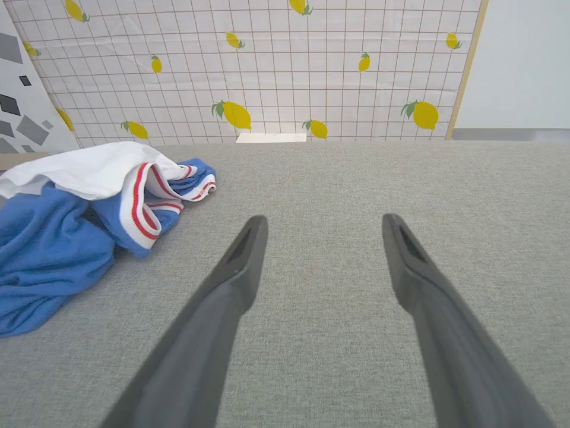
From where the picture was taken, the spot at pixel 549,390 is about 153 mm away.
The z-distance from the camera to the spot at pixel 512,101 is 944 mm.
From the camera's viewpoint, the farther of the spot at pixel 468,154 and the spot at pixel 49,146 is the spot at pixel 49,146.
